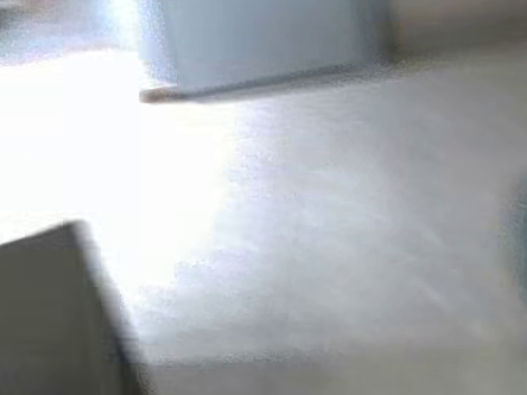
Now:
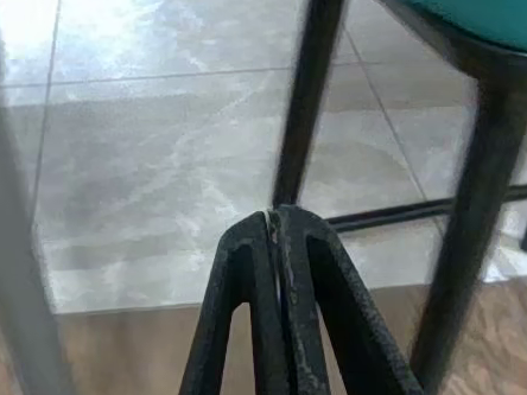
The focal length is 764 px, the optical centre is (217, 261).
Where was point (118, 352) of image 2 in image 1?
out of view
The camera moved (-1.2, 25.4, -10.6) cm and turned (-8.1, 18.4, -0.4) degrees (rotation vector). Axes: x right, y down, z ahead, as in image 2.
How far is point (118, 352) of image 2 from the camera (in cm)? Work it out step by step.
Same point in image 1: out of view, so can't triangulate
Estimated depth ≈ 93.5 cm
